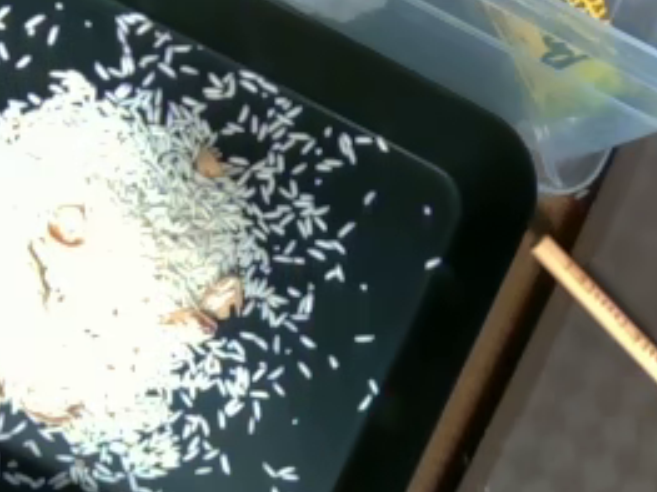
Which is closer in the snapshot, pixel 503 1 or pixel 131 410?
pixel 503 1

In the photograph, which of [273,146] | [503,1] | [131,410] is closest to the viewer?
[503,1]

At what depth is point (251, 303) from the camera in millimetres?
285

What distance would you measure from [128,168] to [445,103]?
109 millimetres

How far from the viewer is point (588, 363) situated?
1.014ft

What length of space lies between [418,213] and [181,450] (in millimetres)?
120

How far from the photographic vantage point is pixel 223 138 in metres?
0.290

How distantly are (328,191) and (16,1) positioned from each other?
12.8 centimetres

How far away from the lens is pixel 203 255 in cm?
28.3

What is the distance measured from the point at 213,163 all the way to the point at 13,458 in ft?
0.404

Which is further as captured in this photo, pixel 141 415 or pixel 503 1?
pixel 141 415

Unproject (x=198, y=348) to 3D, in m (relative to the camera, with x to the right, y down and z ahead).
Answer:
(-0.046, 0.036, 0.279)

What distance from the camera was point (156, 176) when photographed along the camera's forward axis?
28.3 centimetres

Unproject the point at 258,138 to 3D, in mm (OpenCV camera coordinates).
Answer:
(-26, -38, 292)

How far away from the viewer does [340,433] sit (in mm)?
287

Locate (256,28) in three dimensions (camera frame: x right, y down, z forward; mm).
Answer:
(-25, -73, 278)

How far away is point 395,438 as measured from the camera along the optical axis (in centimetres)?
27.5

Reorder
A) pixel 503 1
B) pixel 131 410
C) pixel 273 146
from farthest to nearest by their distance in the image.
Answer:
pixel 273 146
pixel 131 410
pixel 503 1

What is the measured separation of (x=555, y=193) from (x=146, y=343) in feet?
0.524

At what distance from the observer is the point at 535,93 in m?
0.284

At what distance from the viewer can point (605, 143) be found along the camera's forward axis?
0.301 meters

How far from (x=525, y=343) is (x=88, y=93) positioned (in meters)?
0.182
